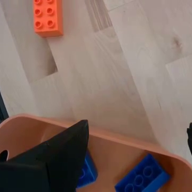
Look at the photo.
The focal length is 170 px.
- Camera frame vertical offset sign from the gripper's centerline for the orange tray at (113, 151): Down.
- the orange tray at (113, 151) depth along approach from fingertips: 10.1 cm.
- end effector lateral offset to the orange tray at (113, 151): 1.9 cm to the left.
